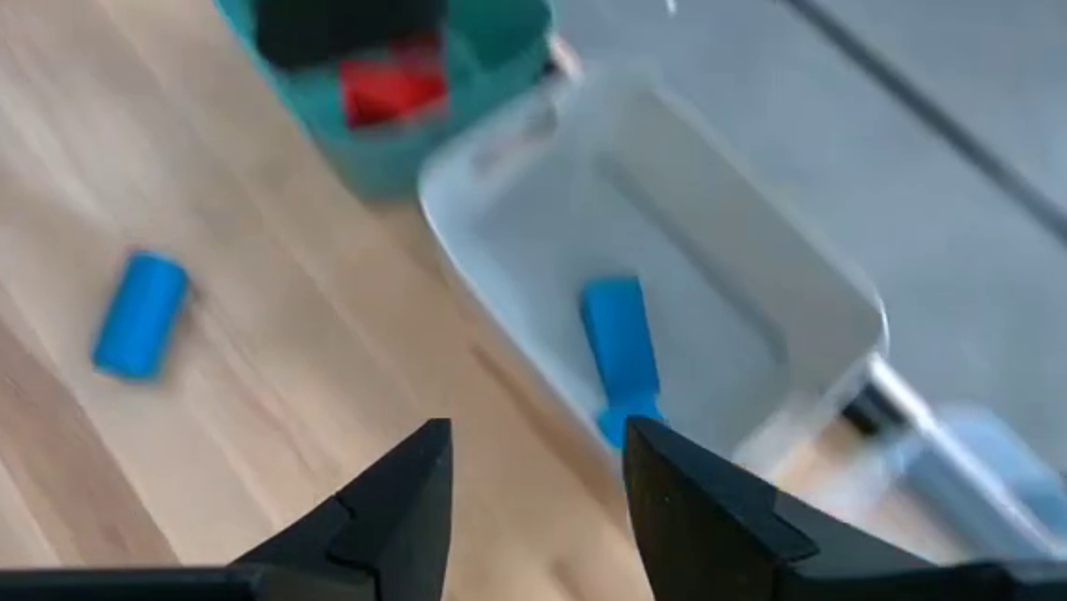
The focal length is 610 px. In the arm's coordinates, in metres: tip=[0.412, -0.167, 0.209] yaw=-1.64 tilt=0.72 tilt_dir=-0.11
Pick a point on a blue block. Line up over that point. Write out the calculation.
Blue block: pixel (622, 346)
Spot straight below the gripper: (494, 522)
Error right in the image ~ 0.068 m
Error up in the image ~ 0.090 m
Image right, in the arm's axes = (cos(yaw), sin(yaw)) = (cos(-1.64), sin(-1.64)) = (-0.069, -0.998)
Image up, in the arm's axes = (-sin(yaw), cos(yaw)) = (0.998, -0.069)
Move = error right * image right + error up * image up = 0.068 * (-0.069, -0.998) + 0.090 * (0.998, -0.069) = (0.085, -0.074) m
Target = tip + move = (0.412, -0.167) + (0.085, -0.074) = (0.497, -0.241) m
Length of the move = sqrt(0.085**2 + (-0.074)**2) = 0.113 m
Lined up before the move (within 0.02 m)? 0.113 >= 0.02, so no
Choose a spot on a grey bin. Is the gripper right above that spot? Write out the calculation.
Grey bin: pixel (756, 280)
Spot straight below the gripper: (494, 522)
Error right in the image ~ 0.142 m
Error up in the image ~ 0.125 m
Image right, in the arm's axes = (cos(yaw), sin(yaw)) = (cos(-1.64), sin(-1.64)) = (-0.069, -0.998)
Image up, in the arm's axes = (-sin(yaw), cos(yaw)) = (0.998, -0.069)
Move = error right * image right + error up * image up = 0.142 * (-0.069, -0.998) + 0.125 * (0.998, -0.069) = (0.115, -0.150) m
Target = tip + move = (0.412, -0.167) + (0.115, -0.150) = (0.527, -0.317) m
Length of the move = sqrt(0.115**2 + (-0.150)**2) = 0.189 m
Lined up (within 0.02 m)? 0.189 >= 0.02, so no
